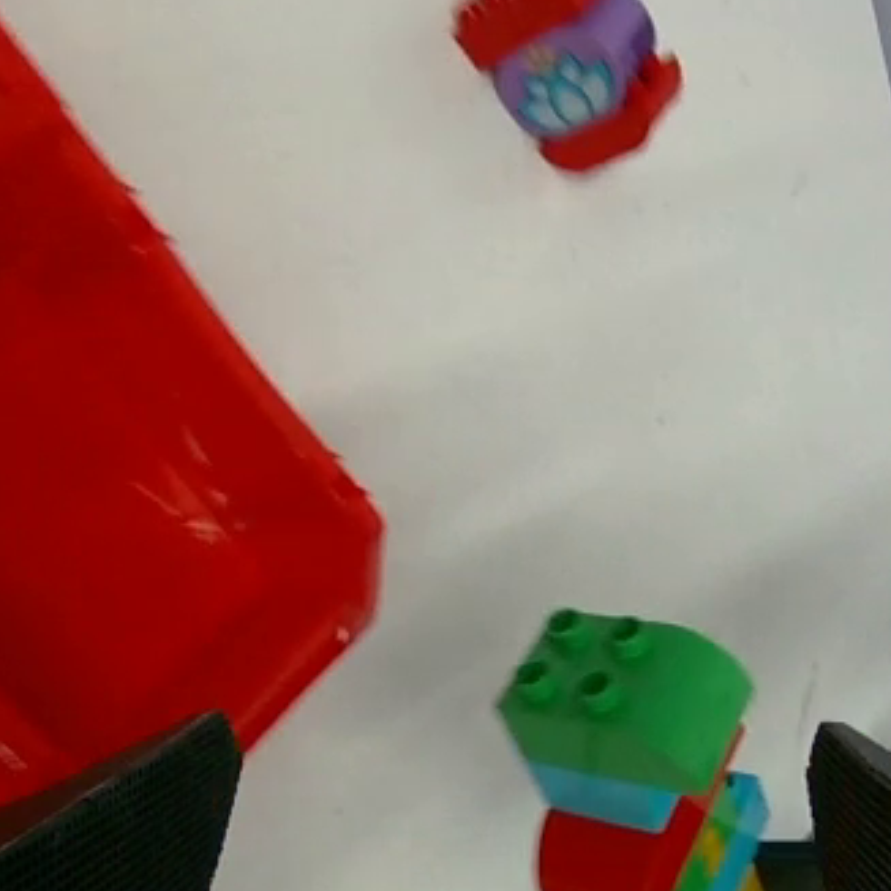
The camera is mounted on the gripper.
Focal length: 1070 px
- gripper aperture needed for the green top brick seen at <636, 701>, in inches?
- Best guess: 1.4 in.
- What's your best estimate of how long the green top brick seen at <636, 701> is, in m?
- Roughly 0.051 m at its longest.
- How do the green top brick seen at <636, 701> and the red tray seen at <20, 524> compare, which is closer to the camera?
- The green top brick is nearer.
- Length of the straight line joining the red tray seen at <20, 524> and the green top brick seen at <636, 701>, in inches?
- approx 8.1 in
